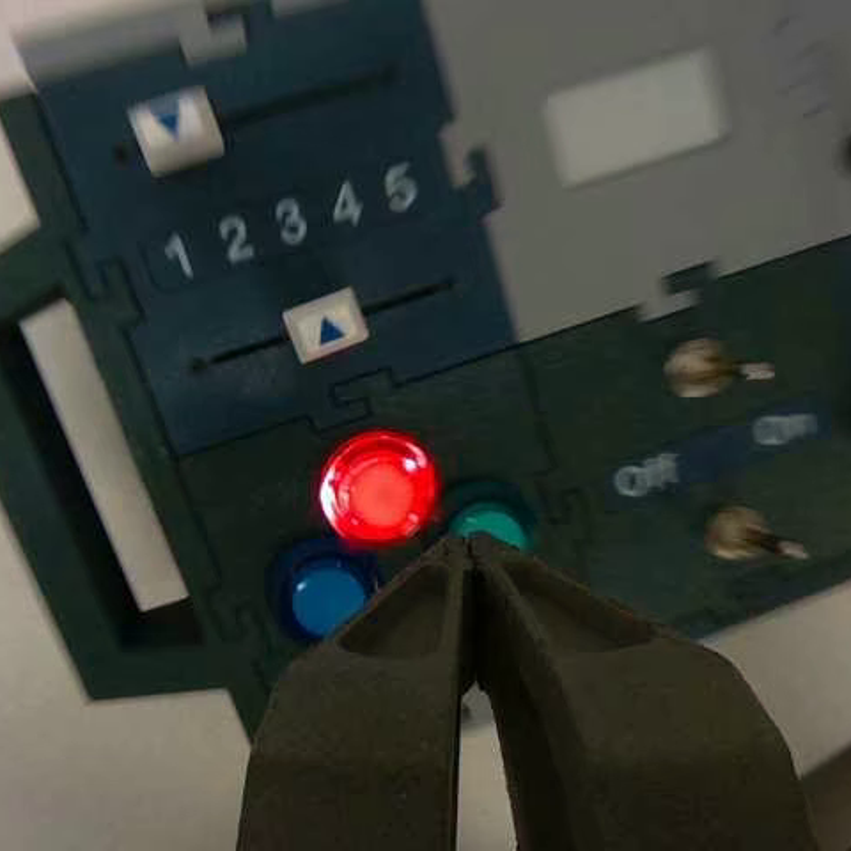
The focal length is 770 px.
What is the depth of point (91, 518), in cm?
21.9
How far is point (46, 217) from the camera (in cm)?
18.9
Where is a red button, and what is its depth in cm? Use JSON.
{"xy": [380, 486], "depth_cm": 20.7}
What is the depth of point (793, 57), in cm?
21.3
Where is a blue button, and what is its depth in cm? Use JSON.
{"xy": [328, 594], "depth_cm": 20.9}
